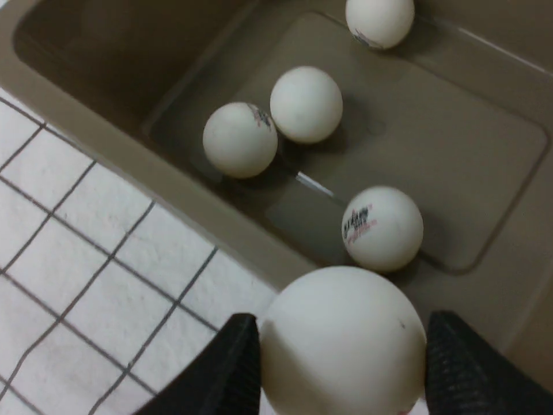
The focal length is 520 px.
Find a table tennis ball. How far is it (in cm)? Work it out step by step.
Position in the image: (305, 95)
Endpoints: (289, 71), (323, 139)
Apparent size = √((323 - 289)² + (139 - 71)²) = 76 px
Actual size ≈ 4.0 cm
Distance from the camera = focal length × actual size / apparent size = 520 × 4.0 / 76 = 27.4 cm
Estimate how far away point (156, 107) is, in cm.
32.2
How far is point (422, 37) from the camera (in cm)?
33.3
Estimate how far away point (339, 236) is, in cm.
28.1
